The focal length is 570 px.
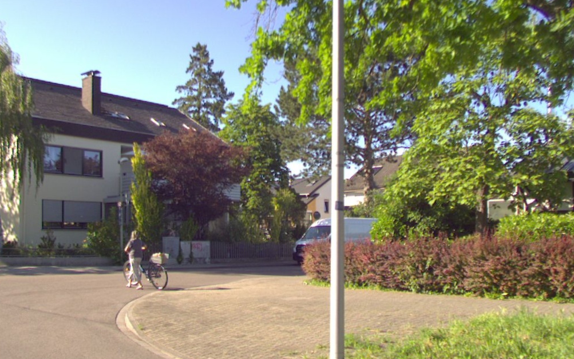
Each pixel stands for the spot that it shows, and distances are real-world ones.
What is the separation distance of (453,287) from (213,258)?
57.1 ft

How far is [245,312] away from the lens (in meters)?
10.7

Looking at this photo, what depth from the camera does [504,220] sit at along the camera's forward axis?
15163 mm

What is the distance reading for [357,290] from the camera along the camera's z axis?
46.8ft

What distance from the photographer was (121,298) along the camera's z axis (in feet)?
46.0

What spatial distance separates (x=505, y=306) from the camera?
1088cm

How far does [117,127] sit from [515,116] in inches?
908

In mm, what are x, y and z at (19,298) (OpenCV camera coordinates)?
(-6579, 2823, 13403)

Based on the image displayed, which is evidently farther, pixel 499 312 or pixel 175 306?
pixel 175 306

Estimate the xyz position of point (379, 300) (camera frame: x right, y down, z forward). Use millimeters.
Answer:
(1952, 2512, 12176)

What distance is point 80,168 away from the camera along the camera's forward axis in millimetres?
32476

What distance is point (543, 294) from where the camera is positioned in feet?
37.6

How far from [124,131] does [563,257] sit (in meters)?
26.3

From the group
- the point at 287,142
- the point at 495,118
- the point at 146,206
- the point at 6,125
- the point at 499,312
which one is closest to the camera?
the point at 499,312

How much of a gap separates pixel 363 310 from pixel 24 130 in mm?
17474

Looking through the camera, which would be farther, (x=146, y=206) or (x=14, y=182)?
(x=146, y=206)

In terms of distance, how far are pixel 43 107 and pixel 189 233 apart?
11184 mm

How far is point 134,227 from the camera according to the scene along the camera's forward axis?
2670 centimetres

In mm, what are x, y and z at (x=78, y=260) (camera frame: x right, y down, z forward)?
(-8914, 3356, 23569)

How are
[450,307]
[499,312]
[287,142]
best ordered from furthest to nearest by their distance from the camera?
1. [287,142]
2. [450,307]
3. [499,312]

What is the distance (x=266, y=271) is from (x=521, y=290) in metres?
16.3

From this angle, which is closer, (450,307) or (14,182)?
(450,307)

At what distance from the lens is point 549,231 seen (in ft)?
45.7
